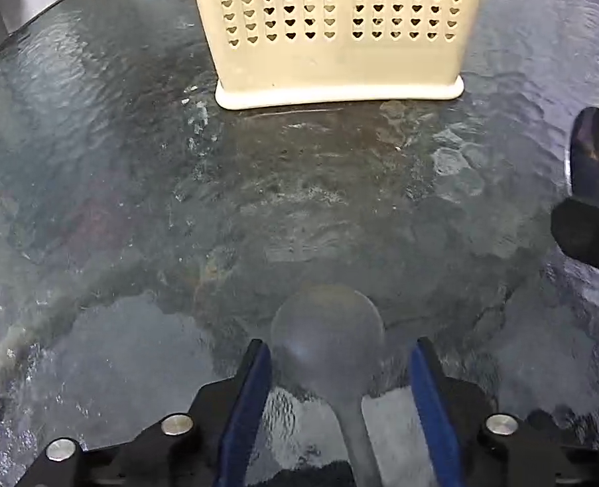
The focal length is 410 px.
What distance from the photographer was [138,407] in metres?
0.126

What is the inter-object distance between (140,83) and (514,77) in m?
0.238

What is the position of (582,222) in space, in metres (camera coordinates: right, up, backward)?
(0.075, 0.006, -0.090)

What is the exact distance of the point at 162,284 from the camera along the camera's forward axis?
152mm

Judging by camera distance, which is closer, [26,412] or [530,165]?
[26,412]

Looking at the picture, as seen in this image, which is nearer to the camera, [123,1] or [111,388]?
[111,388]

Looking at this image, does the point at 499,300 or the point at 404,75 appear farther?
the point at 404,75

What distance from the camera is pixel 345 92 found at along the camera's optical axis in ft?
0.650

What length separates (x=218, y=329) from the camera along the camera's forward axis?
141 mm

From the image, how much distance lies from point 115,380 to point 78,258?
0.200 ft

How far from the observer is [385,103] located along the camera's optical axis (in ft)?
0.661

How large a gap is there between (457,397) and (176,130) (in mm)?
183

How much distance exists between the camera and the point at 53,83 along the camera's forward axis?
255 mm

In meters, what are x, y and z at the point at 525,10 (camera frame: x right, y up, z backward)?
(0.195, 0.209, -0.277)

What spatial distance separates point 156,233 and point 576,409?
0.583 feet

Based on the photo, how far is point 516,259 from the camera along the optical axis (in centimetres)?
14.5

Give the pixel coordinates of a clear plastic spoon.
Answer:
(328, 328)

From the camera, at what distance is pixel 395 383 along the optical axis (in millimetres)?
125
